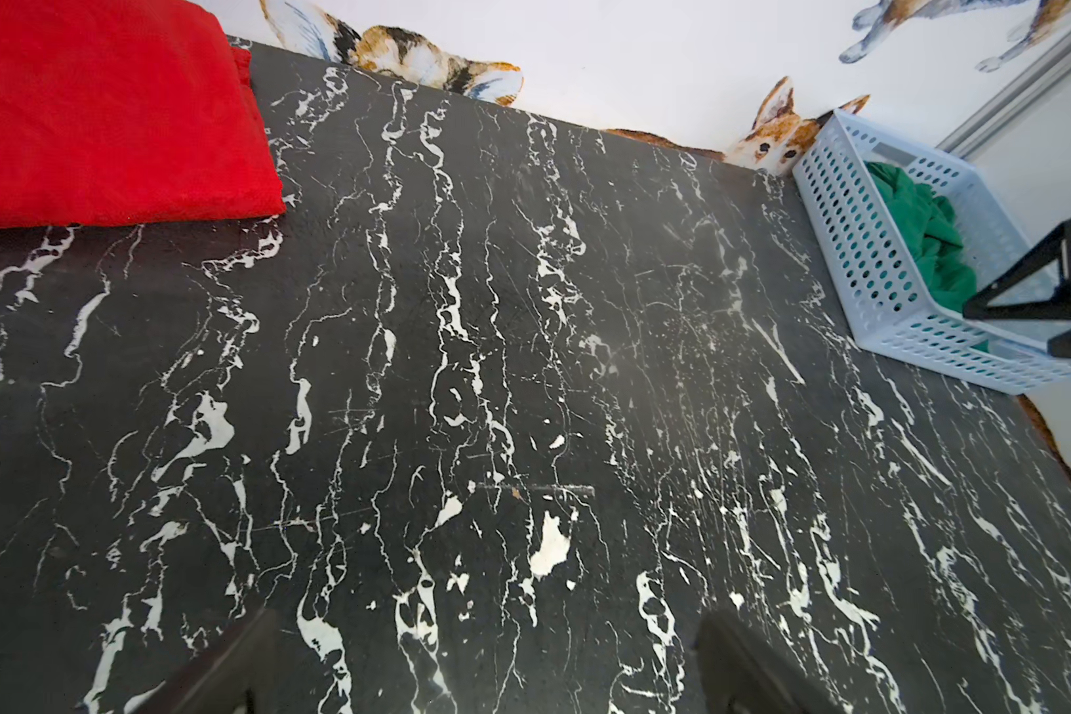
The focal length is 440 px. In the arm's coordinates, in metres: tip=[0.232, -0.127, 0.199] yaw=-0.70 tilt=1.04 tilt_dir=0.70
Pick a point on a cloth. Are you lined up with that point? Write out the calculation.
Cloth: pixel (69, 110)
Spot straight below the gripper: (401, 655)
Error right in the image ≈ -0.259 m
Error up in the image ≈ 0.297 m
Image right, in the arm's axes = (cos(yaw), sin(yaw)) = (cos(-0.70), sin(-0.70)) = (0.765, -0.644)
Image up, in the arm's axes = (-sin(yaw), cos(yaw)) = (0.644, 0.765)
Move = error right × image right + error up × image up = -0.259 × (0.765, -0.644) + 0.297 × (0.644, 0.765) = (-0.007, 0.394) m
New position = tip + move = (0.232, -0.127) + (-0.007, 0.394) = (0.225, 0.267) m
Distance to move = √((-0.007)² + 0.394²) = 0.394 m
Lined up (within 0.02 m)? 0.394 ≥ 0.02, so no
